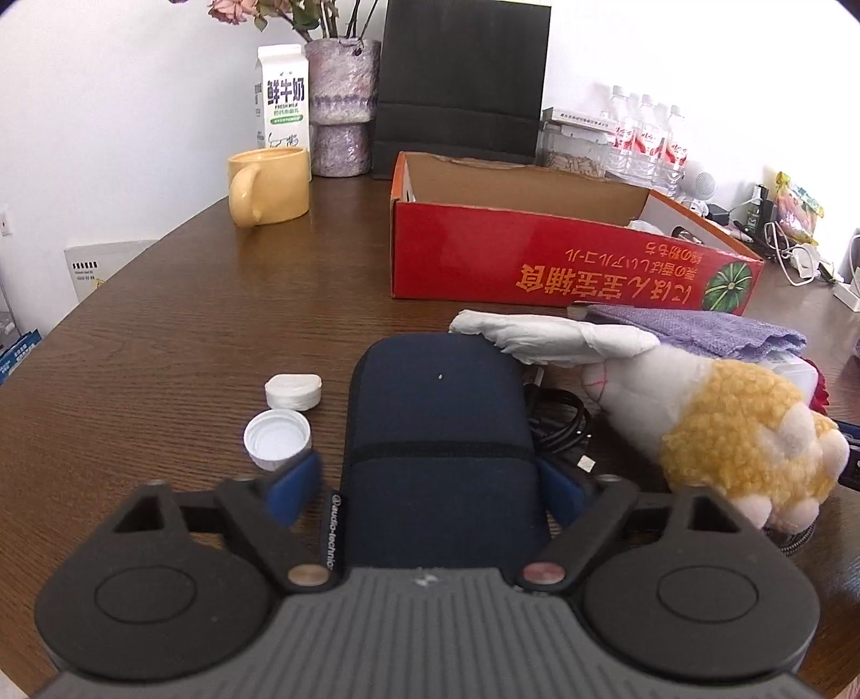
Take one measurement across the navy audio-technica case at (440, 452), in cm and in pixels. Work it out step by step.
Physical size ≈ 6.9 cm
Endpoints: (344, 449), (535, 455)
Size in the image = √((535 - 344)² + (455 - 449)²) = 191 px
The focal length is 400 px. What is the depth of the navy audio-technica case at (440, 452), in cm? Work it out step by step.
Distance from the camera = focal length · physical size / size in the image = 400 · 6.9 / 191 = 14.5 cm
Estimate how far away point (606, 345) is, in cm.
15.5
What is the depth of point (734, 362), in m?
0.12
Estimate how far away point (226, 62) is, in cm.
54.7
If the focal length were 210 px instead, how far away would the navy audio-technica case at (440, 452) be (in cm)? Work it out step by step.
Distance from the camera = focal length · physical size / size in the image = 210 · 6.9 / 191 = 7.6 cm
